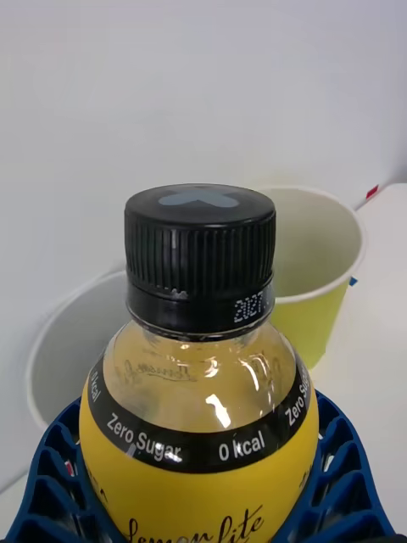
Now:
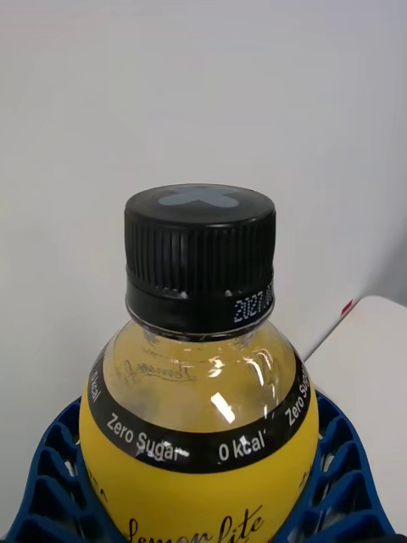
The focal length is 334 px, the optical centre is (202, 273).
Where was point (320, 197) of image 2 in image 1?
[347, 51]
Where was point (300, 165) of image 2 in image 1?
[328, 10]
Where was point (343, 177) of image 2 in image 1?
[371, 34]
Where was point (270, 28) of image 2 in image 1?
out of view
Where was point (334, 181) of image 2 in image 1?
[361, 36]
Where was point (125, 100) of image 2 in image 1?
out of view
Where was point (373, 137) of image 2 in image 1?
out of view
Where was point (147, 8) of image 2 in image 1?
out of view
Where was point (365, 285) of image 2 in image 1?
[391, 168]
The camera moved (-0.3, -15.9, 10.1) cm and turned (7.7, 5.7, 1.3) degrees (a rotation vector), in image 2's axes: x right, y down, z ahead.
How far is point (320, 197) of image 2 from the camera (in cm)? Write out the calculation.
Same point in image 1: (347, 51)
Lens distortion: small
Corrected for the turn = (347, 51) rotated by (-7.7, -5.7, -1.3) degrees = (296, 114)
Shift in y = 114 - 197 = -83 px
Pixels from centre = 114 - 273 = -159 px
Depth = (focal length * move down - pixels from centre * move ahead) / shift = (334 * (-15.9) - (-159) * 10.1) / (-83) = (-5310.6 - (-1605.9)) / (-83) = -3704.7 / (-83) = 44.6 cm
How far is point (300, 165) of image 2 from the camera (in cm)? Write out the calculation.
Same point in image 1: (328, 10)
Lens distortion: small
Corrected for the turn = (328, 10) rotated by (-7.7, -5.7, -1.3) degrees = (277, 80)
Shift in y = 80 - 165 = -85 px
Pixels from centre = 80 - 273 = -193 px
Depth = (focal length * move down - pixels from centre * move ahead) / shift = (334 * (-15.9) - (-193) * 10.1) / (-85) = (-5310.6 - (-1949.3)) / (-85) = -3361.3 / (-85) = 39.5 cm
